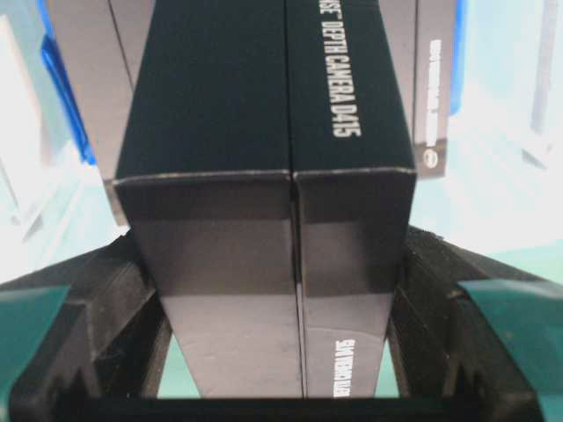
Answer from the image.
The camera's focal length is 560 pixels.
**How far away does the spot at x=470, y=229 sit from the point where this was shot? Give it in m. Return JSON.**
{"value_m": 0.349}

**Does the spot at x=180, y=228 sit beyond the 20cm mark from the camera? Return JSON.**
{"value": false}

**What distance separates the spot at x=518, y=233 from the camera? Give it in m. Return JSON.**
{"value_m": 0.341}

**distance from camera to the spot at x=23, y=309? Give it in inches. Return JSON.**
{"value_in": 3.6}

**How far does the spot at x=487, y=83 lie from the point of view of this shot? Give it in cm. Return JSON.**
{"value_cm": 38.4}

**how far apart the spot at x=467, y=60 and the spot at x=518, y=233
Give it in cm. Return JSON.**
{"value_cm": 13.3}

